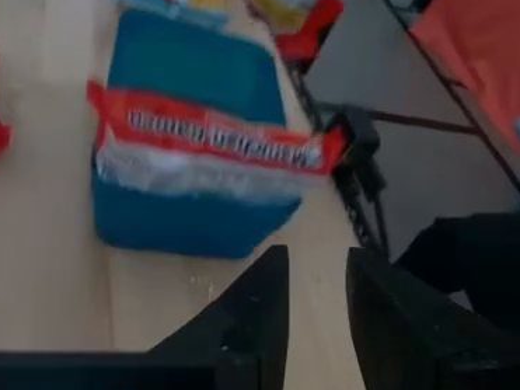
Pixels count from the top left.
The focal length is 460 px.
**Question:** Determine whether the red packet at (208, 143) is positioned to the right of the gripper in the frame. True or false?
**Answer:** False

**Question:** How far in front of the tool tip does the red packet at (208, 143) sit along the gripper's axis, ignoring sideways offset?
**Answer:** 138 mm

